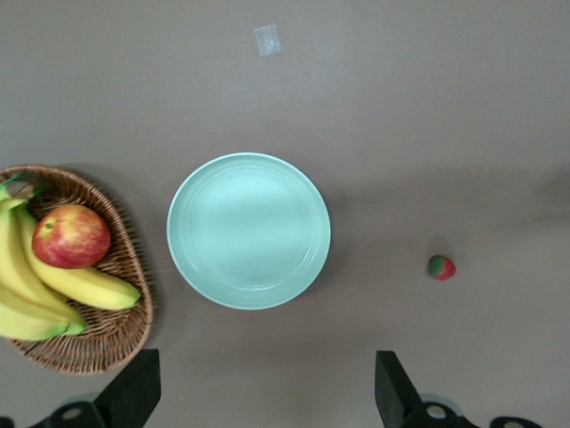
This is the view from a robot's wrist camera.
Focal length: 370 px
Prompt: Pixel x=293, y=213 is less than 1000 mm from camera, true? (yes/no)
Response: yes

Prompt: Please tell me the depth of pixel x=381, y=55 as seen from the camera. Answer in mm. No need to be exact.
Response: Relative to the camera, pixel x=381, y=55 sits at a depth of 417 mm.

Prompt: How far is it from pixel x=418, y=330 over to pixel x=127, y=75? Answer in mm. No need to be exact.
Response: As the crow flies, pixel x=418, y=330 to pixel x=127, y=75 is 493 mm.

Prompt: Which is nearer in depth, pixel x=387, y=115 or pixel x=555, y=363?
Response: Of pixel x=387, y=115 and pixel x=555, y=363, the lower depth value goes to pixel x=387, y=115.

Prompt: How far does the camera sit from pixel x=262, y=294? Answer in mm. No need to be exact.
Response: From where the picture was taken, pixel x=262, y=294 is about 473 mm away.

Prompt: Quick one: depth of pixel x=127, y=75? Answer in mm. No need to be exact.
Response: The depth of pixel x=127, y=75 is 428 mm.

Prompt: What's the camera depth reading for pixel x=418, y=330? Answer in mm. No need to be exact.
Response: Pixel x=418, y=330 lies at roughly 495 mm from the camera.

